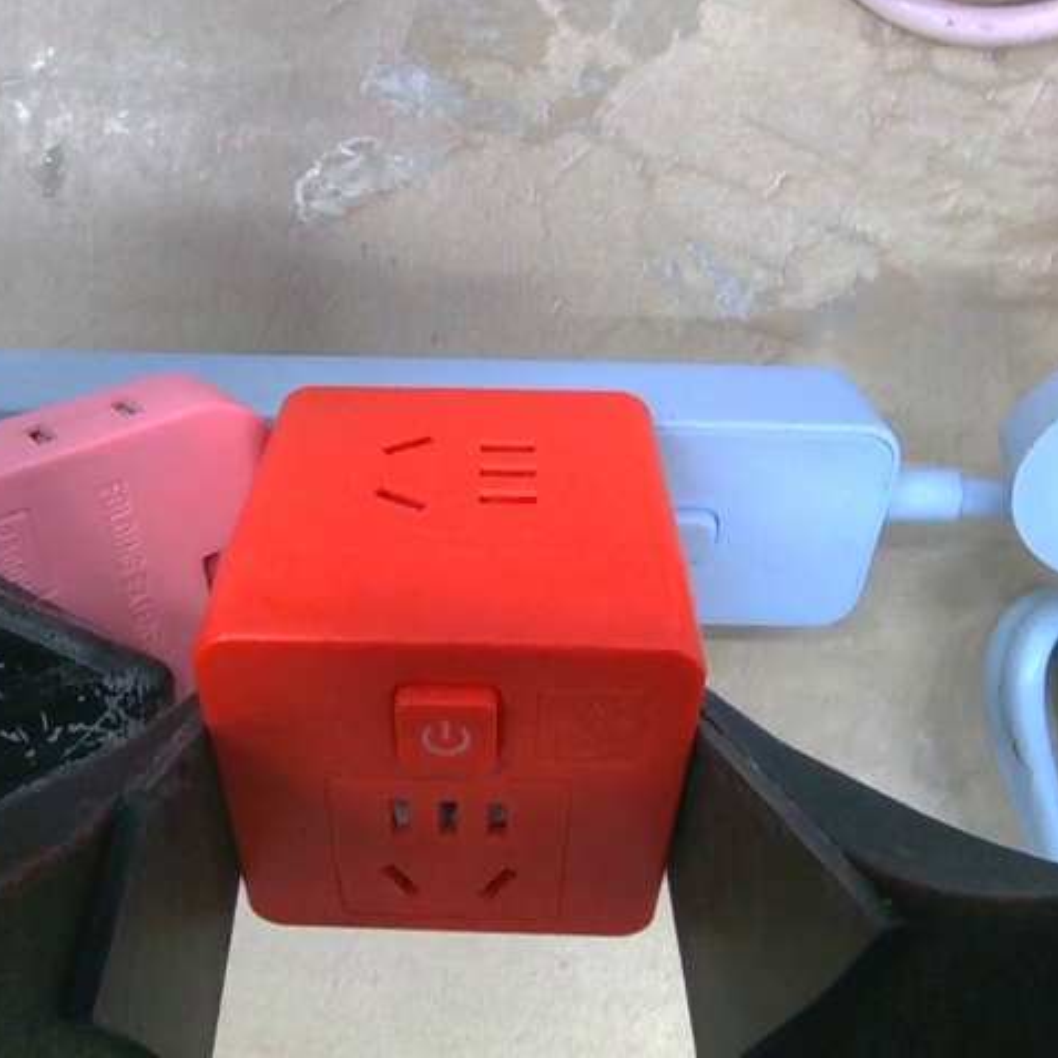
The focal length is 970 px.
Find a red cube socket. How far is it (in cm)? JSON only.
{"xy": [451, 648], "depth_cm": 10.7}
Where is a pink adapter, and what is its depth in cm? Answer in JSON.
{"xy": [85, 493], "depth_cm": 13.4}
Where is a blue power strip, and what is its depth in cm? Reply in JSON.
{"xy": [777, 442], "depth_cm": 15.6}
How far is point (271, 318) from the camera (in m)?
0.202
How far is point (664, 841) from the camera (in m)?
0.125
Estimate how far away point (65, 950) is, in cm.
7.7
